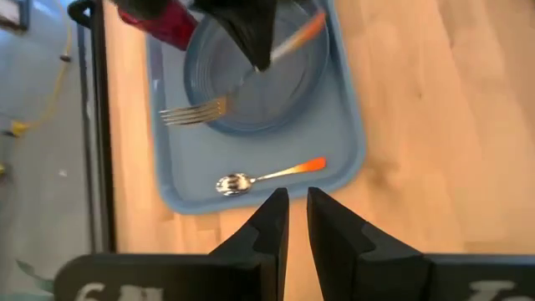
Question: Sideways bump of the orange handle at (305, 31) with the gripper: leading edge is left or right, camera view?
[a] left
[b] right
Answer: [b]

Question: Turned a quarter turn clockwise, would the fork at (196, 109) sit above the orange handle at (305, 31) in the picture?
[a] no
[b] yes
Answer: [b]

